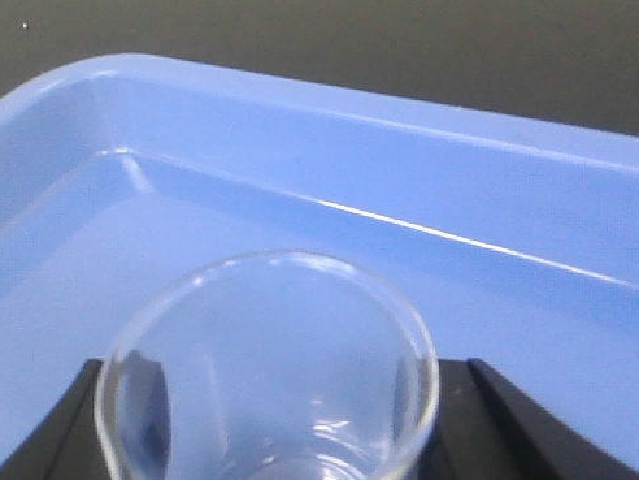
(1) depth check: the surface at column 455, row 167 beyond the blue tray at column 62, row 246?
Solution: No.
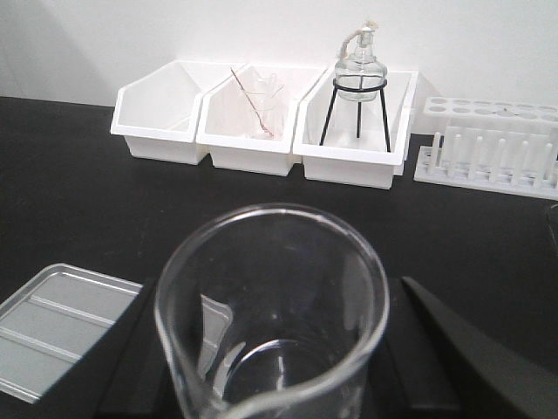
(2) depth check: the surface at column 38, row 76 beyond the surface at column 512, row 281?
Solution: Yes.
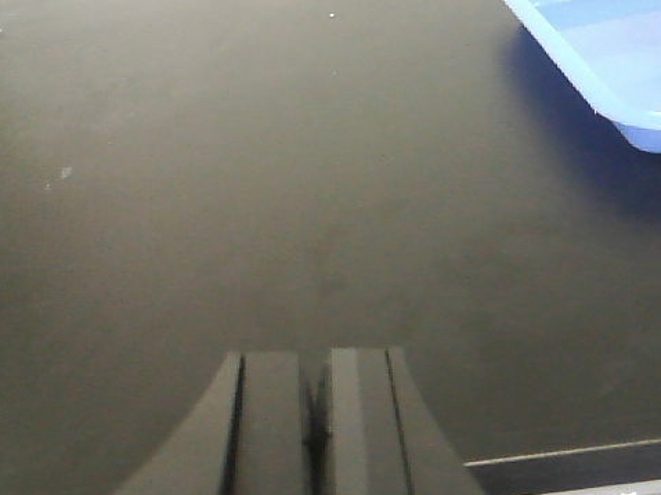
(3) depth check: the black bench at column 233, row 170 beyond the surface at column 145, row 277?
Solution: Yes.
